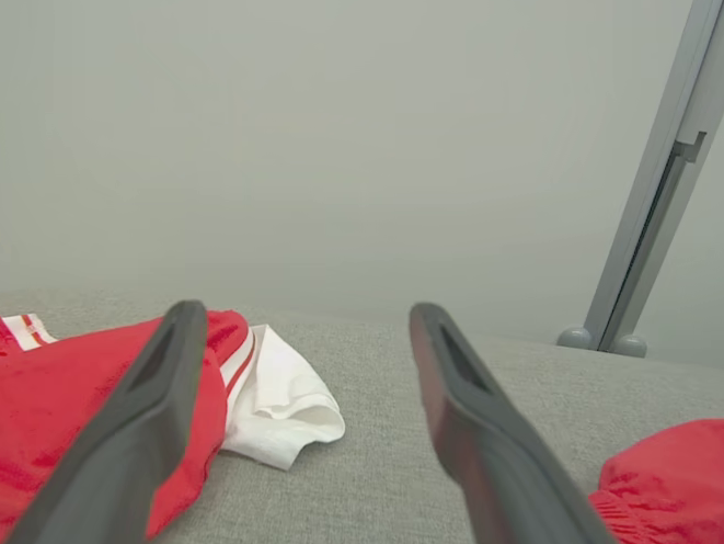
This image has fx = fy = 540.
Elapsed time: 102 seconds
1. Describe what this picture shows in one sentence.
Two gripper fingers reach over a grey fabric-like surface with red and white cloth items on it, in front of a plain pale wall or panel with a metal post on the right.
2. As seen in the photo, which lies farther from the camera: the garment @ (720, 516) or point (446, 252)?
Point (446, 252)
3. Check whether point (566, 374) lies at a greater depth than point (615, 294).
Nope
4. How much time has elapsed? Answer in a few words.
102 seconds
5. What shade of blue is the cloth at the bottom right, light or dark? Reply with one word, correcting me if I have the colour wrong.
Red
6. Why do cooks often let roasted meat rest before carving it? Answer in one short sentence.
Resting helps the meat keep more of its juices when it is cut.
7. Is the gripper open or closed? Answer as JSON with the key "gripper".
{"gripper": "open"}
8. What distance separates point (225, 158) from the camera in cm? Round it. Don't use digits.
Sixty-six centimetres
